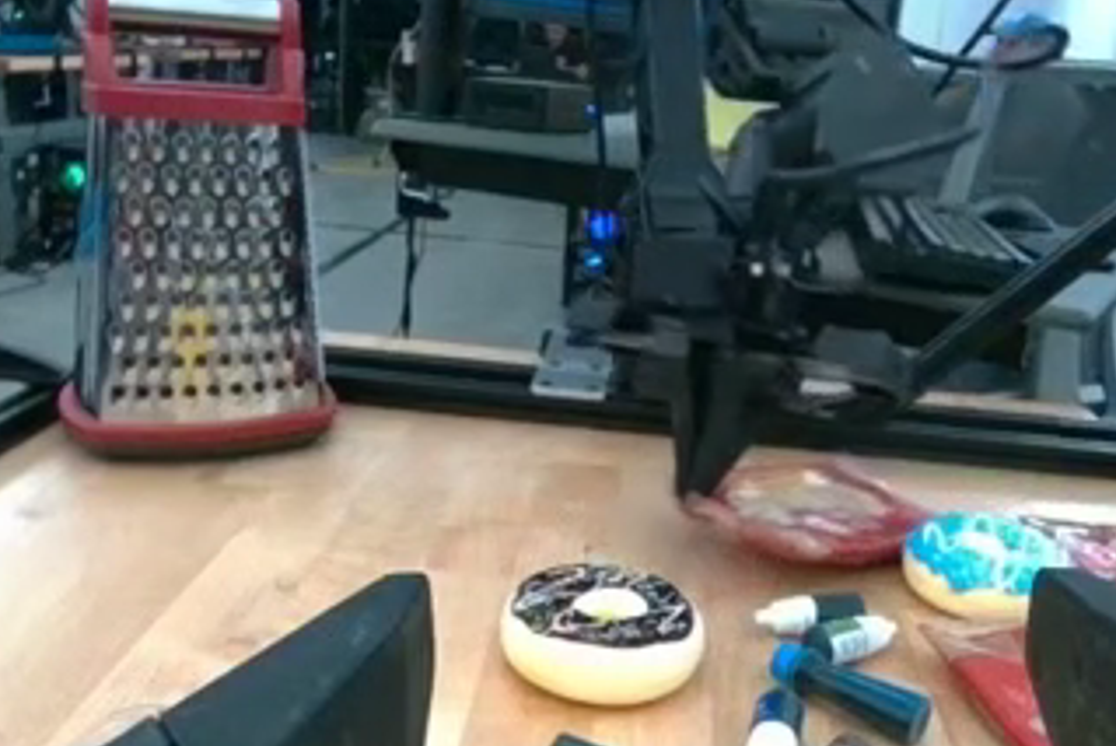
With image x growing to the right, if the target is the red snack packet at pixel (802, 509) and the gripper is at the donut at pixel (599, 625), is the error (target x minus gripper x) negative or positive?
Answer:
positive
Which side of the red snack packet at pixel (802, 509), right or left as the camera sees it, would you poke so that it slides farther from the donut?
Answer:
left
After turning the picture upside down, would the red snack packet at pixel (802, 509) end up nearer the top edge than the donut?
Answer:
no
